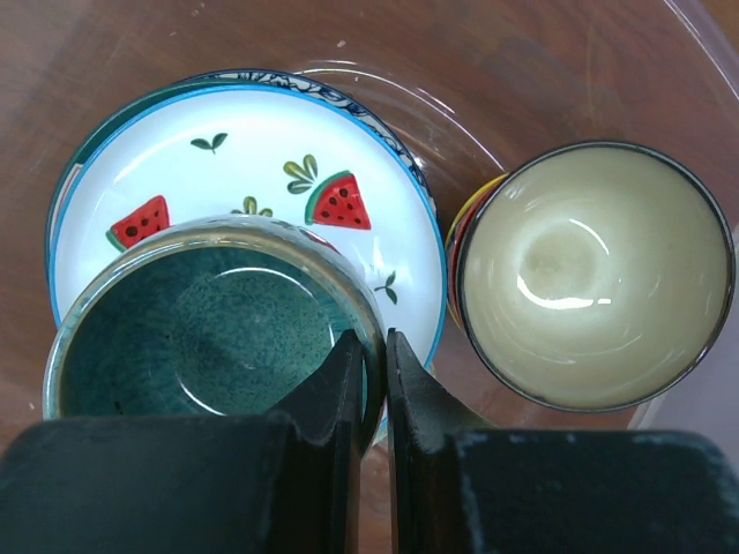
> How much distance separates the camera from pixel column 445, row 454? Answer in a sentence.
I'd estimate 3.7 cm.
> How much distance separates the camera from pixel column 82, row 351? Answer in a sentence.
I'd estimate 13.2 cm.
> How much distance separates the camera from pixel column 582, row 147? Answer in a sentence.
I'd estimate 20.7 cm.
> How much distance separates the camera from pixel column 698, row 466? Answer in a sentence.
I'd estimate 3.2 cm.
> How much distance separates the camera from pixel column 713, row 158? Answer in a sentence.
I'd estimate 36.0 cm.
